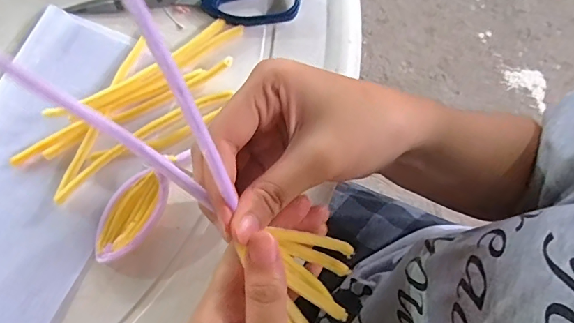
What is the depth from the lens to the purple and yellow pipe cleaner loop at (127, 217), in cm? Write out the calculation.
Edge pixels: (157, 174), (99, 262)
Physical size across the view ≈ 6.9 cm
Size in pixels = √((157 - 99)² + (262 - 174)²) = 105 px
Focal length ≈ 430 px
Depth = focal length × physical size / size in pixels = 430 × 6.9 / 105 = 28.3 cm
